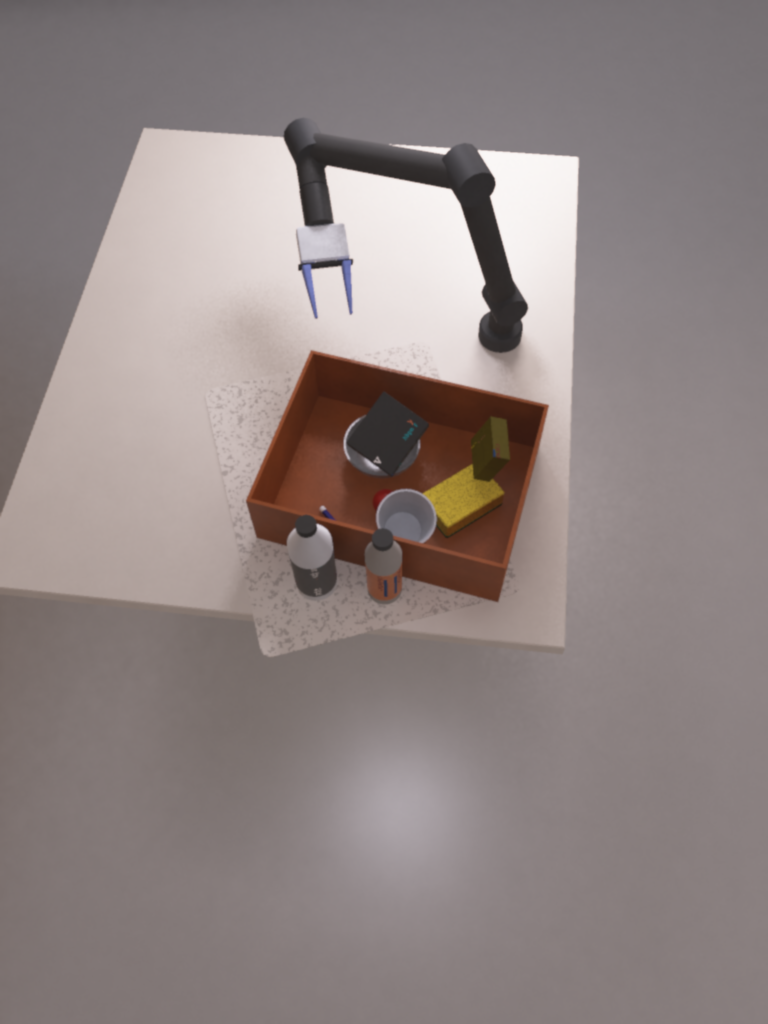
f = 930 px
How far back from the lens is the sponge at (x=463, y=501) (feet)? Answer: Around 4.8 ft
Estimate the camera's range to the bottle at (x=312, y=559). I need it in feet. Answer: Around 4.3 ft
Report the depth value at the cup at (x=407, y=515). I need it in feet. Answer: Around 4.9 ft
